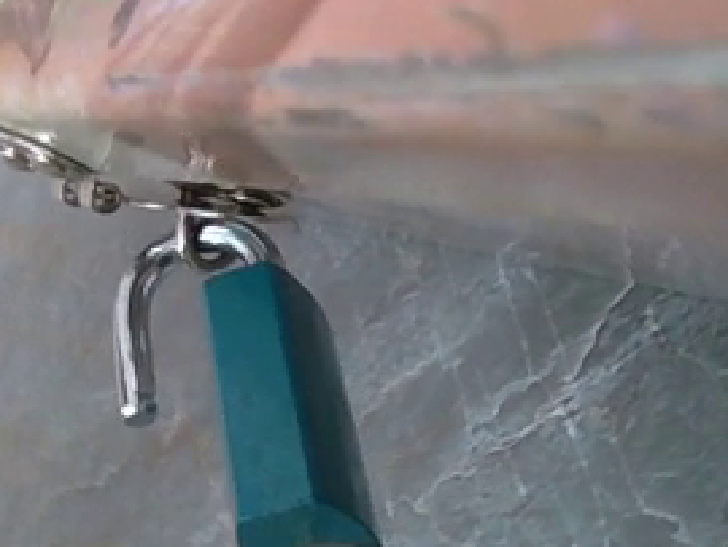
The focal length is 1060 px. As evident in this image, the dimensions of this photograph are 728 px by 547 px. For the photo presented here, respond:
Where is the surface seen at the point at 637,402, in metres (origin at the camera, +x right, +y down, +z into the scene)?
(0.035, 0.017, 0.135)

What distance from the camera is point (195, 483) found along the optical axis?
9.32 inches

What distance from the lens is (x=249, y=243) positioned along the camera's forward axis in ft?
0.364

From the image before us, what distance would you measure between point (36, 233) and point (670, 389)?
30.5 cm

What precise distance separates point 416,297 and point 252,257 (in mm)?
75

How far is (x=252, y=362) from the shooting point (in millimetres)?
94

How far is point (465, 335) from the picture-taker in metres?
0.168

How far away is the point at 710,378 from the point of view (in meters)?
0.127

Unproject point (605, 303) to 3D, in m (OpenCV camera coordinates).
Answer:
(0.033, 0.004, 0.144)

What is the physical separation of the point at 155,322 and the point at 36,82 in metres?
0.181

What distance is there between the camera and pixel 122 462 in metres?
0.275

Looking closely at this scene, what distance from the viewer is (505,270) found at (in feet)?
0.534

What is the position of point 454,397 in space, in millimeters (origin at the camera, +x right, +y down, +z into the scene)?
(14, 20, 167)

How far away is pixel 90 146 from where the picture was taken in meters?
0.098

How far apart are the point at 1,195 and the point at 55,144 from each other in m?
0.371

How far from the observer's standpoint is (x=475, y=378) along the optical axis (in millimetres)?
163

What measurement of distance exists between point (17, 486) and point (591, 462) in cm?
25.6

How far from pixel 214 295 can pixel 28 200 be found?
1.096 ft
